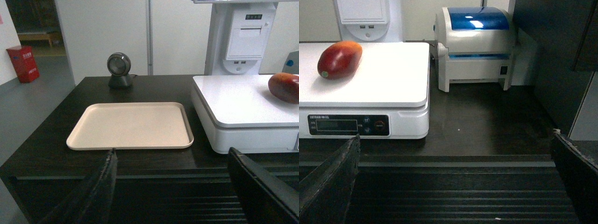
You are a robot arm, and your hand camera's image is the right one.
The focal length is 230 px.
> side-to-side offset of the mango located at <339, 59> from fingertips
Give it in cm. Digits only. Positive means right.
-16.5
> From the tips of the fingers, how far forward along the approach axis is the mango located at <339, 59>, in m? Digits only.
0.287
